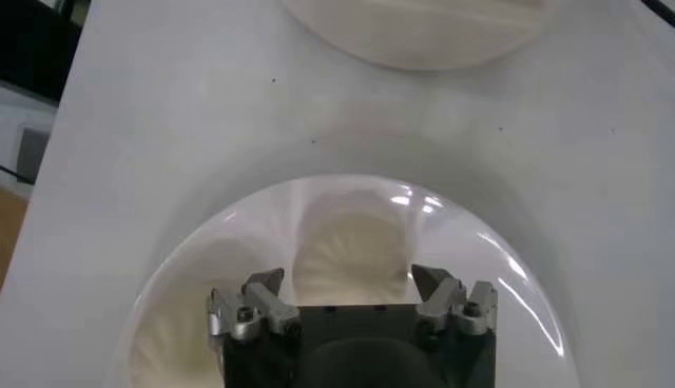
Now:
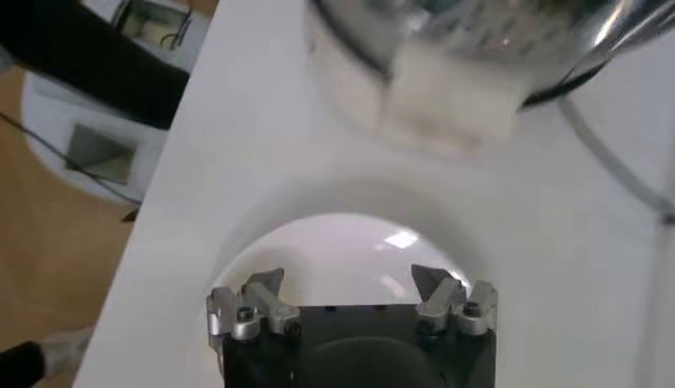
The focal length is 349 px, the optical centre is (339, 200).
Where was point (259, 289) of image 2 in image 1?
on the gripper
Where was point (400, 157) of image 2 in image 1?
[399, 91]
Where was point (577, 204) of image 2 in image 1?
[660, 131]
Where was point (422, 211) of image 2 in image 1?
[439, 163]
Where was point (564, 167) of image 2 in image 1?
[635, 81]
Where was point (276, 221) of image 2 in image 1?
[230, 199]
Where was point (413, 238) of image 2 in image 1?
[433, 201]
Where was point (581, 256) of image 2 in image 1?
out of view
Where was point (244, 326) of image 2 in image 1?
on the gripper
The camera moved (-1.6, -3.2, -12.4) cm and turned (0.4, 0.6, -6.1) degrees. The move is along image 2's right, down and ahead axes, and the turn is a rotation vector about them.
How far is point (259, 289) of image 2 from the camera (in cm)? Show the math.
In image 1: it moves with the camera, so can't triangulate
Depth ≈ 17.1 cm
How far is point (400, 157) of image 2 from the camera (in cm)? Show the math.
In image 1: (399, 91)
Lens distortion: small
Without the rotation = (399, 91) rotated by (-0.4, -0.6, 6.1) degrees = (406, 101)
Disparity in y = 101 - 157 = -56 px
Pixels from centre = 101 - 200 = -99 px
Depth = (focal length × move down - pixels from centre × move ahead) / disparity = (349 × (-3.2) - (-99) × (-12.4)) / (-56) = (-1116.8 - 1227.6) / (-56) = -2344.4 / (-56) = 41.9 cm
